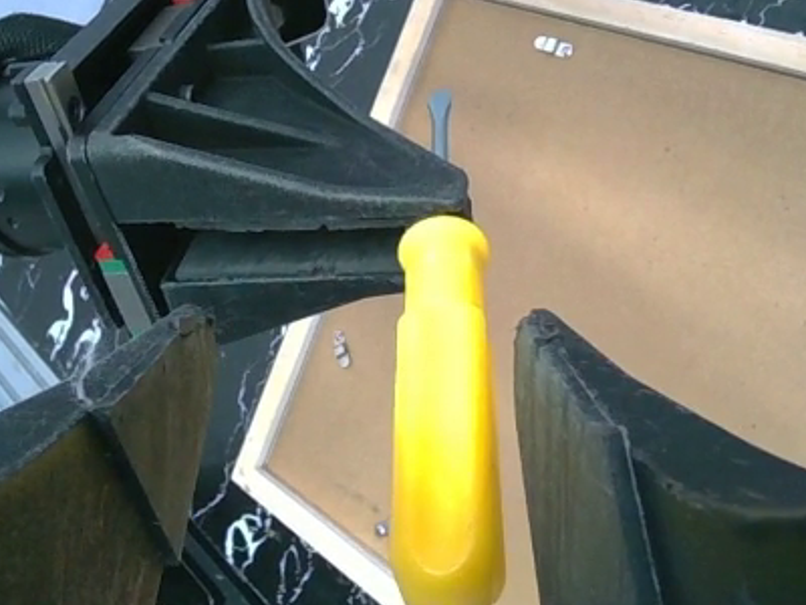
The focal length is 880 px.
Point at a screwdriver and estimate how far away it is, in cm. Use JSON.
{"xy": [448, 511], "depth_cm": 13.3}
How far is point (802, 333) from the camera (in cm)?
36.7
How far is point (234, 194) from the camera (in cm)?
19.0
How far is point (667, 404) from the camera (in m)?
0.100
